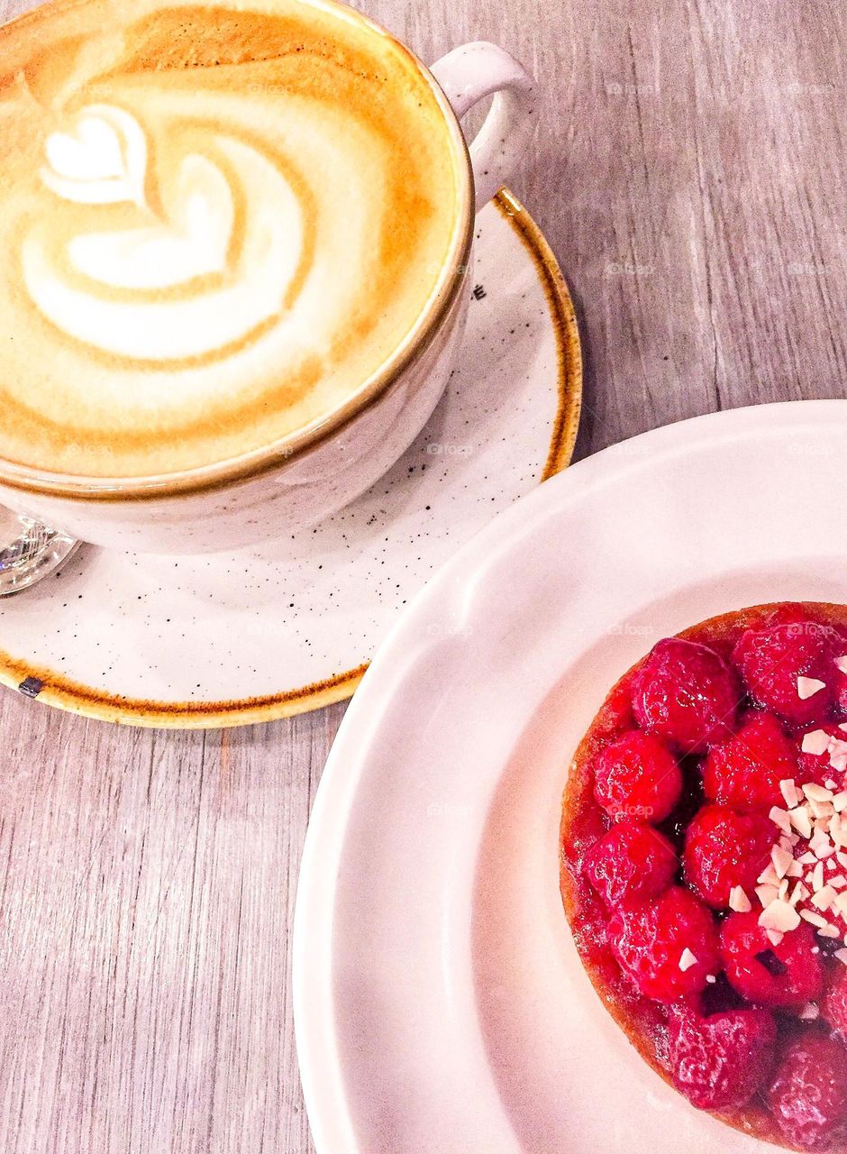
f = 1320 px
Could you estimate how far the cup handle is from the camera in centimeters? Answer in JSON.
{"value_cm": 25.5}
what is distance of the raspberry seen at x=665, y=944 to the camera
Report lengths in centimeters. Answer in JSON.
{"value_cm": 23.4}
How far off is the spot at x=326, y=920 from whoever took this picture in centimeters? Answer in JSON.
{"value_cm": 23.2}
Give me the depth of the spot at x=62, y=429. Report lengths in centimeters. Answer in JSON.
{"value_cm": 23.2}
The spot at x=822, y=858 is how far from the camera in centimeters? Answer in JSON.
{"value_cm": 24.1}
Let me know the depth of the spot at x=412, y=87. Report lengths in centimeters. Answer in JSON.
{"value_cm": 24.4}
Checking: how far is the cup handle seen at x=504, y=114 from the raspberry seen at x=665, y=944 in centimeters? Answer in JSON.
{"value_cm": 15.9}
